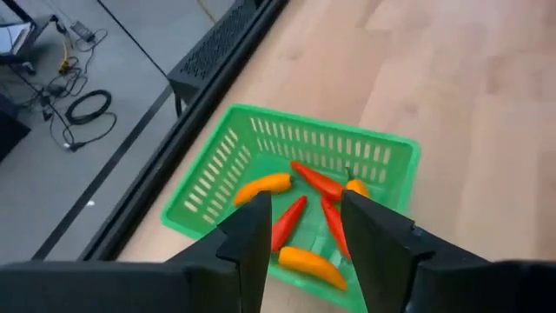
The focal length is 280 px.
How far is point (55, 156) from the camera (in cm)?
163.5
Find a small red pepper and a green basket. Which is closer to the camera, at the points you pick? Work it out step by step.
Small red pepper: pixel (333, 216), depth ≈ 21.4 cm
Green basket: pixel (263, 137), depth ≈ 25.0 cm
Depths: 21.4 < 25.0
Closer to the camera: small red pepper
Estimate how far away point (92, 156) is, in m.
1.57
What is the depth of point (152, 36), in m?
2.09
